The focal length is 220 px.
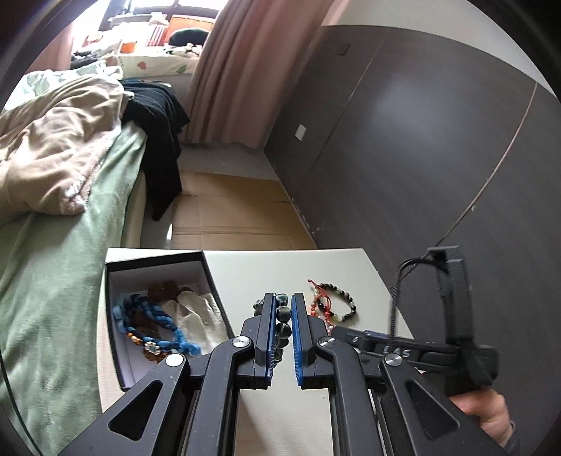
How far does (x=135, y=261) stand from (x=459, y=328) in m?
0.284

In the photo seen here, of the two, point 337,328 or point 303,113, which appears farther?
point 303,113

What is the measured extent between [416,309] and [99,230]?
0.856 meters

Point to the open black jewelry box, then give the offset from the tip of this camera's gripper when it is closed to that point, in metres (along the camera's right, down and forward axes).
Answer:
(117, 337), offset (-0.140, 0.044, 0.001)

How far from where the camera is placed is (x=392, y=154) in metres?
0.692

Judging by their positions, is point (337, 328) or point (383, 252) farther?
point (383, 252)

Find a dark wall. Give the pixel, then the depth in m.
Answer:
(421, 140), 0.576 m

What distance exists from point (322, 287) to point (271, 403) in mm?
181

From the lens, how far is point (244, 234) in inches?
38.10

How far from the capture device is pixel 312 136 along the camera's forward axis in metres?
1.108

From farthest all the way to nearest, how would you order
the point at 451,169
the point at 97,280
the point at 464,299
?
the point at 451,169
the point at 97,280
the point at 464,299

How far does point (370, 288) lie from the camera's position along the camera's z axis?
34.9 centimetres

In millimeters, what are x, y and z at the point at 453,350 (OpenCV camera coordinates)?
(123, 76, 104)

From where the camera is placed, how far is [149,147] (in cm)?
55.4

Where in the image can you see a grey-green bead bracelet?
[283, 324]

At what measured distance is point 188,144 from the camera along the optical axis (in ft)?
4.388

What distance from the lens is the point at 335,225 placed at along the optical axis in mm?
978

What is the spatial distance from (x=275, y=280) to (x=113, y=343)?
216 millimetres

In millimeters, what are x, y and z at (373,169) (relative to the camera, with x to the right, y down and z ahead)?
(368, -298, 775)

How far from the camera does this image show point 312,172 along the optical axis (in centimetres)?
112.2
